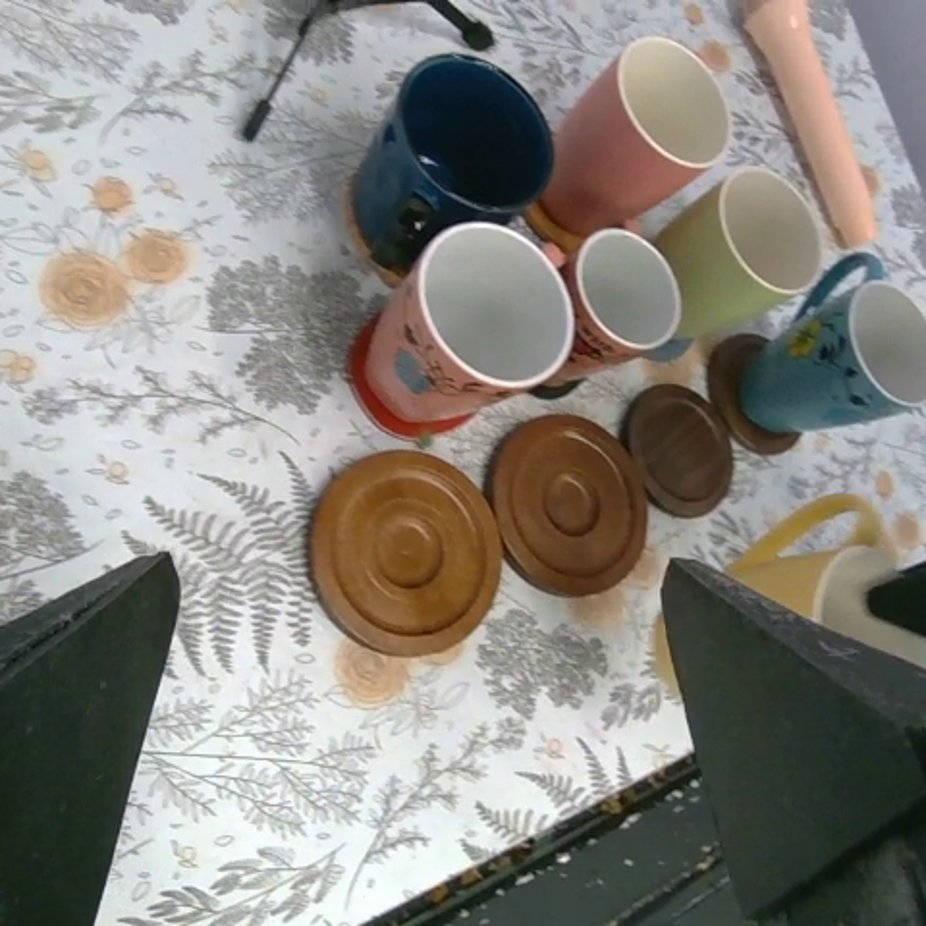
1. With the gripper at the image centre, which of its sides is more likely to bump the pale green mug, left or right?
right
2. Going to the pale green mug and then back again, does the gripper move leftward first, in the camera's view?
no
